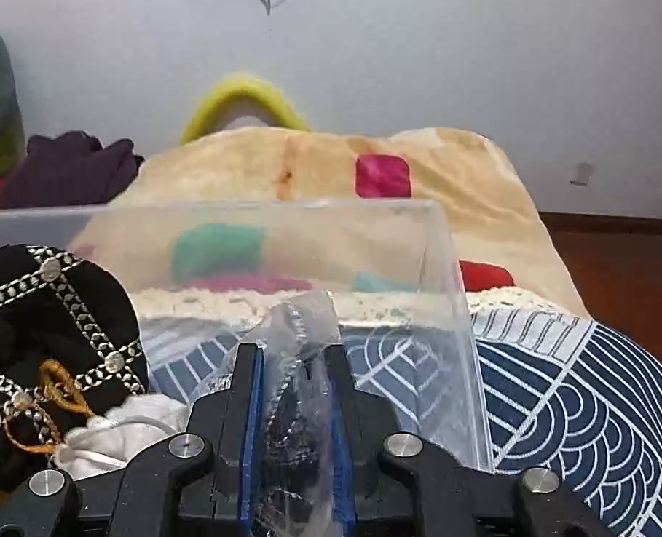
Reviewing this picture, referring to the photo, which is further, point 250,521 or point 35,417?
point 35,417

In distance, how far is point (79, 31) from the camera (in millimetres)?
1233

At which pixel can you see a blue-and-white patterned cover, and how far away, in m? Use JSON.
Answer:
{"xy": [573, 410], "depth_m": 0.171}

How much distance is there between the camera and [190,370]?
213 millimetres

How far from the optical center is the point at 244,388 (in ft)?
0.310

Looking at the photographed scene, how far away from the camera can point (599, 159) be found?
151.3cm

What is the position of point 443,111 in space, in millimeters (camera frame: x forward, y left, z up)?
(1439, -390, 527)

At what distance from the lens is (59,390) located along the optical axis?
0.139 m

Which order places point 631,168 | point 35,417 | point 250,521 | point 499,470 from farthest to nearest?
point 631,168 > point 499,470 > point 35,417 > point 250,521

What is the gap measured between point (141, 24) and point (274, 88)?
51.2 cm

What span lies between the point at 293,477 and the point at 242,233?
0.123 metres

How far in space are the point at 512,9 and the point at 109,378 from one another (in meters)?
1.540

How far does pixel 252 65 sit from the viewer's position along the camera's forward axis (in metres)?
1.350

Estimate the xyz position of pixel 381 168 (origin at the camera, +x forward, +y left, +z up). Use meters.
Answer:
(0.673, -0.078, 0.151)

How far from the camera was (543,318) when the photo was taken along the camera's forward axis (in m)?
0.218

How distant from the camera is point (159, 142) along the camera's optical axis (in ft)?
4.937

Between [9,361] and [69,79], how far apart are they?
1628 mm

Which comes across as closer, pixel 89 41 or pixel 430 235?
pixel 430 235
